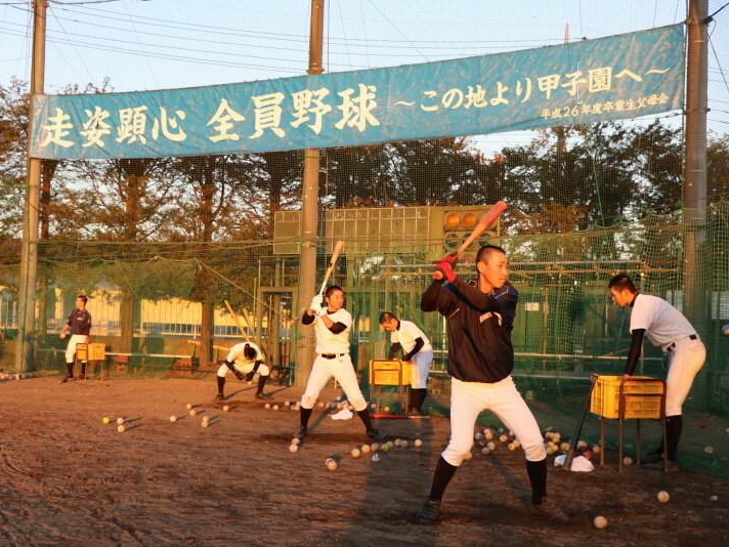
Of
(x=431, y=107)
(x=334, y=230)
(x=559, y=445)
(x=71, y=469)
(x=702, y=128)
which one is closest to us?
(x=71, y=469)

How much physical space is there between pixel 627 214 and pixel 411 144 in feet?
21.3

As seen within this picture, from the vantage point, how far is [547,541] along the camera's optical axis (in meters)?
5.11

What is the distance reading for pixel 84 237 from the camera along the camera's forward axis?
825 inches

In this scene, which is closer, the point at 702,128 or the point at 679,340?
the point at 679,340

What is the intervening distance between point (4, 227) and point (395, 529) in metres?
17.5

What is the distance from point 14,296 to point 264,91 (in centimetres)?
868

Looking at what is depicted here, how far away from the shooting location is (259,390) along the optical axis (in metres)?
13.5

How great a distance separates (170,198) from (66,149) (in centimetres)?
470

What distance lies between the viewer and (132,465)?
7.36 meters

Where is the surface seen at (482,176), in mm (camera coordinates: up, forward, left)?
(2977, 21937, -3636)

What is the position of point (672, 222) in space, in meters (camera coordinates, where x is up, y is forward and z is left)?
(0.87, 12.34, -5.29)

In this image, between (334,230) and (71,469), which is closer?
(71,469)

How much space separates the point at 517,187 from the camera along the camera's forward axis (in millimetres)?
21645

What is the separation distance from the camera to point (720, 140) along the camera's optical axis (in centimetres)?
1834

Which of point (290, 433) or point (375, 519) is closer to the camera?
point (375, 519)

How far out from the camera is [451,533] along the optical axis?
5.25m

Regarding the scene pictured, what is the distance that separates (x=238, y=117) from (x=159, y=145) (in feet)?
6.82

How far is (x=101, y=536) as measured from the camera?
16.3ft

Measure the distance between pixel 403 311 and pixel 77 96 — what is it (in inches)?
379

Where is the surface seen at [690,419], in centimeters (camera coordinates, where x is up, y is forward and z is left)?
(-228, 1120, -509)

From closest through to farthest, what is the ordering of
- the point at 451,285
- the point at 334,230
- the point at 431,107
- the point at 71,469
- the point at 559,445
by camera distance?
the point at 451,285 < the point at 71,469 < the point at 559,445 < the point at 431,107 < the point at 334,230

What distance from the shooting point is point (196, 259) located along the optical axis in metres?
16.2
